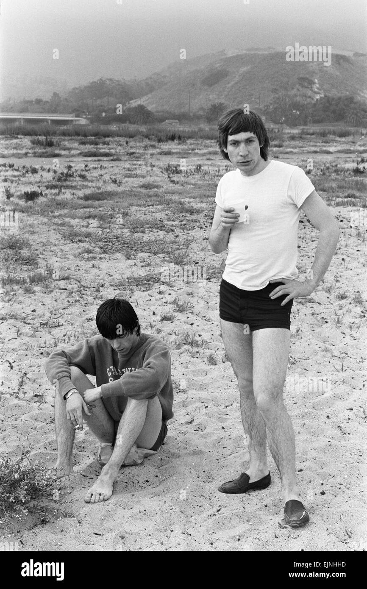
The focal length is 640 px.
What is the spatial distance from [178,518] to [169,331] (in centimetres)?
296

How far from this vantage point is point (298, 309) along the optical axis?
22.9ft

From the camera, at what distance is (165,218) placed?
10812 mm

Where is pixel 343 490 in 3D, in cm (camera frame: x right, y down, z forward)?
(93, 114, 374)

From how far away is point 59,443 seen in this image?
12.5 feet

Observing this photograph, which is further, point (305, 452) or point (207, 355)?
point (207, 355)

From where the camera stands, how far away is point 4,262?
807 centimetres

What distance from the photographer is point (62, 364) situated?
3664 millimetres

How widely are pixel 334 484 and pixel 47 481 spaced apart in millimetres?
1668

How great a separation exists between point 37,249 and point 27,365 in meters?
3.66

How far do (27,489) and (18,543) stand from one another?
32 centimetres

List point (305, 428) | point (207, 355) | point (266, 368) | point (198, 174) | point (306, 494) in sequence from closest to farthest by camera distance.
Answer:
point (266, 368) < point (306, 494) < point (305, 428) < point (207, 355) < point (198, 174)

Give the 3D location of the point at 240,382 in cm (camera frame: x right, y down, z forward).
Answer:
(31, 48, 347)

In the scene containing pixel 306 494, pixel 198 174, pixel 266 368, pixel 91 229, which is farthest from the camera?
pixel 198 174

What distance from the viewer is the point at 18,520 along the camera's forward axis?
3375mm

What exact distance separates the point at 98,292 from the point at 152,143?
925 inches

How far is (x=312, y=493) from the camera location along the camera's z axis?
12.1 ft

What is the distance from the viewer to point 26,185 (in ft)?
46.2

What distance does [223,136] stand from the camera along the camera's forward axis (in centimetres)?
318

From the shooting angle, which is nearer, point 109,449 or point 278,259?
point 278,259

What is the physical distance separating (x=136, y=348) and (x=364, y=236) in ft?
22.5

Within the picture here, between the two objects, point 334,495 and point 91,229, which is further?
point 91,229

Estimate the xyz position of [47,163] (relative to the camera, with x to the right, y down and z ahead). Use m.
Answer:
(-4.09, -3.94, 19.27)
